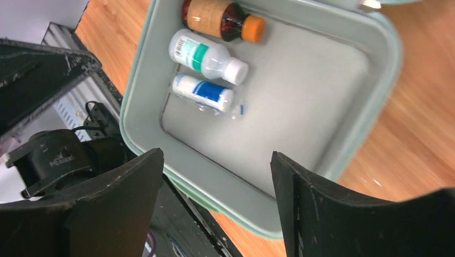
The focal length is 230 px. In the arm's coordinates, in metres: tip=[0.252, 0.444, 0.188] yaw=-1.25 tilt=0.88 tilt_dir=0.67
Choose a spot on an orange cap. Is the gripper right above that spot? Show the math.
Orange cap: pixel (253, 29)
Going straight down, the gripper lands at: (270, 133)
Error right in the picture ~ -0.010 m
Error up in the picture ~ 0.119 m
Picture right, in the arm's axes = (cos(yaw), sin(yaw)) = (cos(-1.25), sin(-1.25)) = (0.315, -0.949)
Picture up, in the arm's axes = (-sin(yaw), cos(yaw)) = (0.949, 0.315)
Move = error right * picture right + error up * picture up = -0.010 * (0.315, -0.949) + 0.119 * (0.949, 0.315) = (0.110, 0.047) m
Target = tip + move = (0.252, 0.444) + (0.110, 0.047) = (0.362, 0.491) m
Length of the move = sqrt(0.110**2 + 0.047**2) = 0.120 m
Lined up (within 0.02 m)? 0.120 >= 0.02, so no
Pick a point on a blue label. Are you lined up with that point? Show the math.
Blue label: pixel (207, 89)
Going straight down, the gripper lands at: (270, 133)
Error right in the picture ~ -0.074 m
Error up in the picture ~ 0.057 m
Picture right, in the arm's axes = (cos(yaw), sin(yaw)) = (cos(-1.25), sin(-1.25)) = (0.315, -0.949)
Picture up, in the arm's axes = (-sin(yaw), cos(yaw)) = (0.949, 0.315)
Move = error right * picture right + error up * picture up = -0.074 * (0.315, -0.949) + 0.057 * (0.949, 0.315) = (0.031, 0.088) m
Target = tip + move = (0.252, 0.444) + (0.031, 0.088) = (0.283, 0.532) m
Length of the move = sqrt(0.031**2 + 0.088**2) = 0.093 m
Lined up (within 0.02 m)? 0.093 >= 0.02, so no
